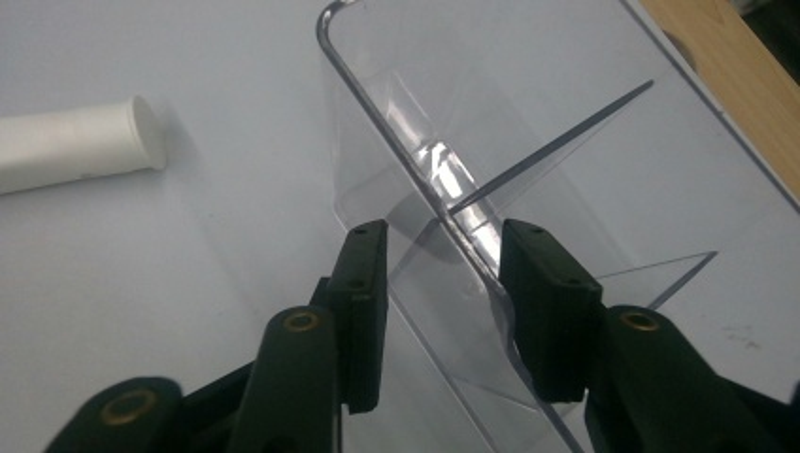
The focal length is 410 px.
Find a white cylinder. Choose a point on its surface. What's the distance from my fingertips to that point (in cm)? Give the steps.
Where the fingertips would meet: at (432, 250), depth ≈ 11.2 cm
White cylinder: at (89, 142), depth ≈ 13.7 cm
Ahead = object depth - fingertip depth = 13.7 - 11.2 = 2.5 cm
Right of the fingertips ≈ -11.3 cm
Down from the fingertips ≈ -3.5 cm
Total distance = √(ahead² + right² + down²) = √(2.5² + (-11.3)² + (-3.5)²) = 12.1 cm
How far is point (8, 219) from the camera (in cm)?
14.4
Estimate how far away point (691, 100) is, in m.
0.23
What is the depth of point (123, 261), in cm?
14.8
